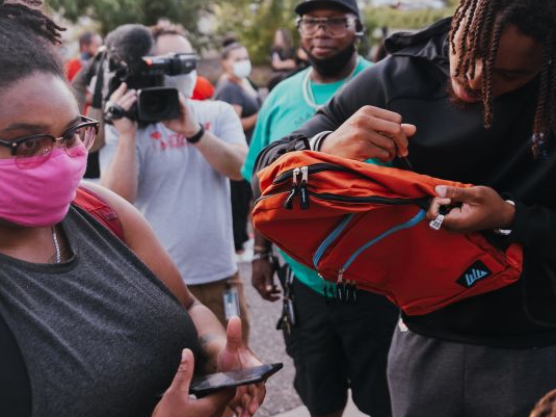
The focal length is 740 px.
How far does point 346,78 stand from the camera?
3.10 meters

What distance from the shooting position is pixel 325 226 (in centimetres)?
167

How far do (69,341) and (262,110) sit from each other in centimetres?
202

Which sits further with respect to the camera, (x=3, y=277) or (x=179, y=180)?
(x=179, y=180)

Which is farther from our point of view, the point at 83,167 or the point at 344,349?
the point at 344,349

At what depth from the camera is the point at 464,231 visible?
159cm

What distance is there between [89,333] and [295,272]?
151cm

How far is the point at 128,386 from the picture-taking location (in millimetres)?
1467

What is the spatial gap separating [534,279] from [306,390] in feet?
4.99

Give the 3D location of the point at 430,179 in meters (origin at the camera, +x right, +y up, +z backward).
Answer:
(0.34, 0.07, -1.62)

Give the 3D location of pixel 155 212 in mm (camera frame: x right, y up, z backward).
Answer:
(-540, -16, -3342)

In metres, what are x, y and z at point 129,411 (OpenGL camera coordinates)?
(-0.28, -0.39, -1.47)

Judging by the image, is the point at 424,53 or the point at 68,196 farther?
the point at 424,53

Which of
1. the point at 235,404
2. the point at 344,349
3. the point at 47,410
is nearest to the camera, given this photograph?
the point at 47,410

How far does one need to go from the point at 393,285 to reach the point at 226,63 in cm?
565

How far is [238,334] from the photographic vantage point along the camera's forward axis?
60.8 inches

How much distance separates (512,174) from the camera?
5.76ft

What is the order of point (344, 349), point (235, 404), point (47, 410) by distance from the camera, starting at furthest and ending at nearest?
point (344, 349) → point (235, 404) → point (47, 410)

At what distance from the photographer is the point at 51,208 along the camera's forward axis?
150cm

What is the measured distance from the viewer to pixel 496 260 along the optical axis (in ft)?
5.34

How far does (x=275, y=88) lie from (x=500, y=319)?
173 centimetres

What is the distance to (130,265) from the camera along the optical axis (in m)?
1.62

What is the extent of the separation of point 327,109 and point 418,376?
75 centimetres
